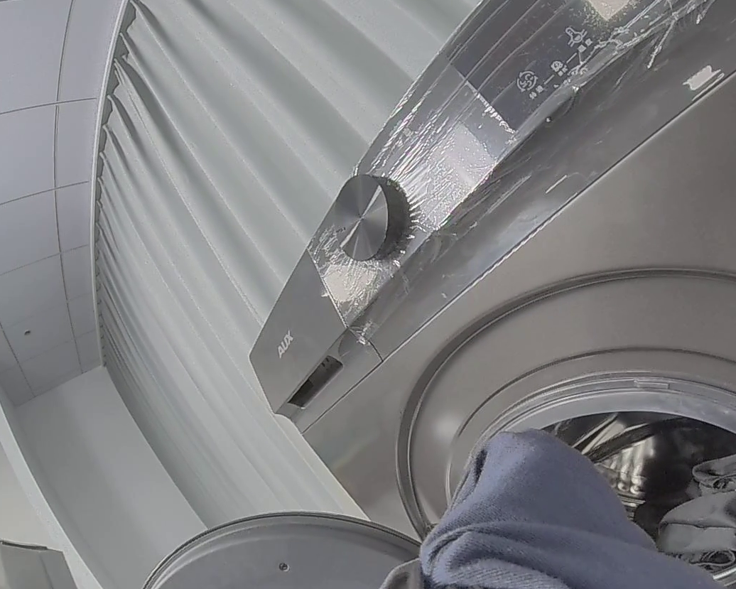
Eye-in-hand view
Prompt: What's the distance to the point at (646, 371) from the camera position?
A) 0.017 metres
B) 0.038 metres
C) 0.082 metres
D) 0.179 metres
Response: D

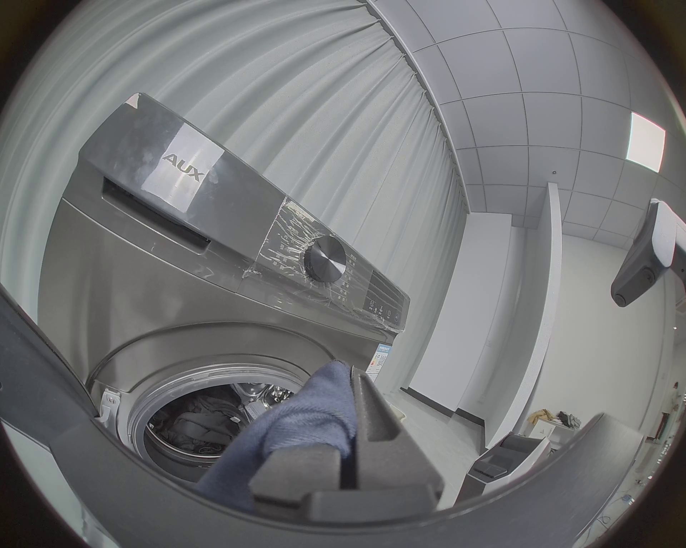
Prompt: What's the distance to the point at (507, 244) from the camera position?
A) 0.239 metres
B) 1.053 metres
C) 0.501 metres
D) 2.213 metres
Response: D

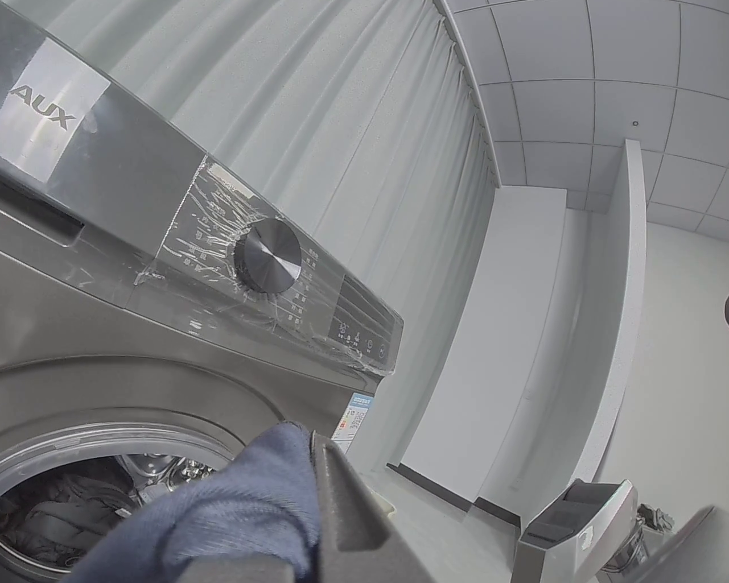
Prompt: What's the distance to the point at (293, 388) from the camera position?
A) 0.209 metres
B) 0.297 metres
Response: B

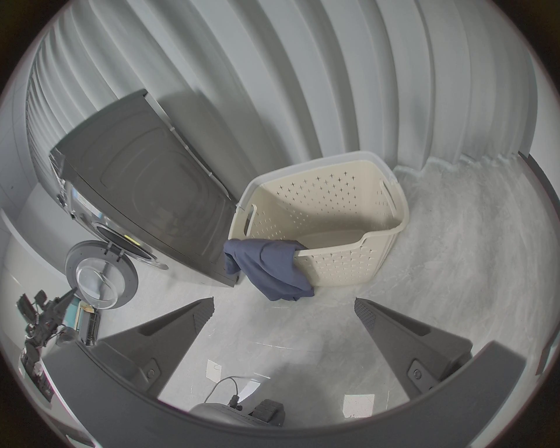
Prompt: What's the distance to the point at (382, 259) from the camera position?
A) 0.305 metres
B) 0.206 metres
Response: A

